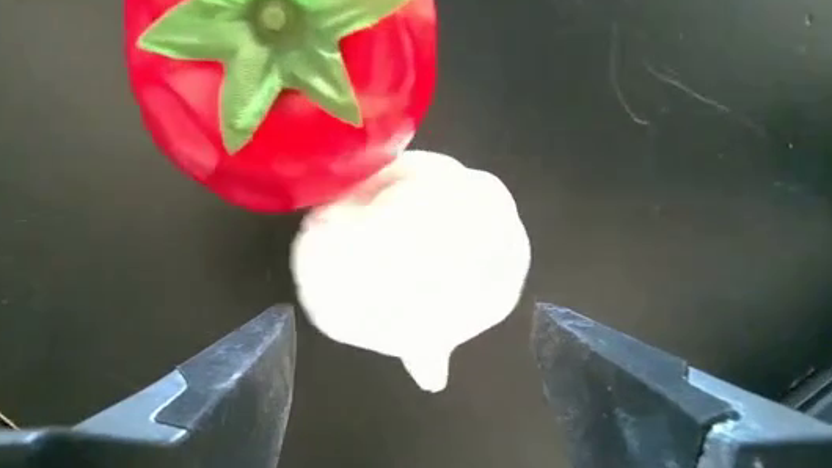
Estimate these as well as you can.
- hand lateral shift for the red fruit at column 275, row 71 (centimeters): 2.8 left
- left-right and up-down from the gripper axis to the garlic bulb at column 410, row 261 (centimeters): 0.2 left, 1.0 up
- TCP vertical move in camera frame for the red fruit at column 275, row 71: up
